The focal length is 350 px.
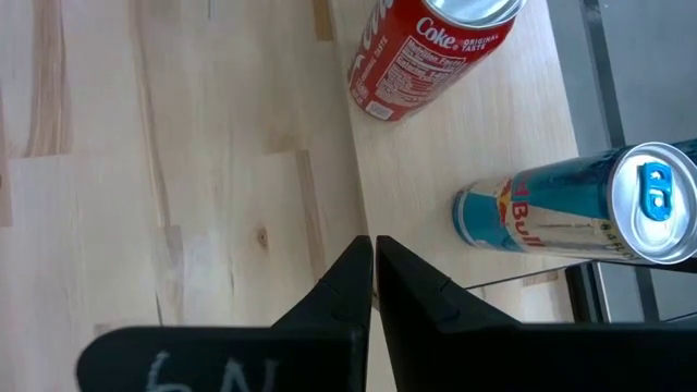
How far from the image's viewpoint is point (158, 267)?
0.27m

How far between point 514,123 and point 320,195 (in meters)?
0.17

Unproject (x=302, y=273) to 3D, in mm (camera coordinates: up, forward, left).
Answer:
(-66, 289, 36)

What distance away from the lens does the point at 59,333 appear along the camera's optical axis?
250mm

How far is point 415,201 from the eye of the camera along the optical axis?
269 millimetres

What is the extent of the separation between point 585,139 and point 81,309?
1.63 m

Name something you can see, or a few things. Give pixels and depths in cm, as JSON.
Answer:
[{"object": "red Coke can", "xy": [431, 49], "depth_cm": 16.3}, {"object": "shelf", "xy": [467, 142], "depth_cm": 28.3}, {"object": "blue Red Bull can", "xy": [578, 212], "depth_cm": 15.7}]

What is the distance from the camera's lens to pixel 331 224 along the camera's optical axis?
29.8cm

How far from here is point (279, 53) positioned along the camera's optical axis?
0.30m

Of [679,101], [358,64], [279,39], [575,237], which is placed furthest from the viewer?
[679,101]

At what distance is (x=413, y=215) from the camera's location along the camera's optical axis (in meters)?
0.27

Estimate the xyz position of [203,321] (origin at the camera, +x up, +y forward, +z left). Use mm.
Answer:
(-99, 270, 110)

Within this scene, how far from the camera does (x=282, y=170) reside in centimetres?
29.5

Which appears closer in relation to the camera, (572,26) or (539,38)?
(539,38)

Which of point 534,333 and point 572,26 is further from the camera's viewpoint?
point 572,26

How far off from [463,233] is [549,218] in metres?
0.09

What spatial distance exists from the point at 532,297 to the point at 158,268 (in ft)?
1.06

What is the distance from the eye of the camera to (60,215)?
25.8cm
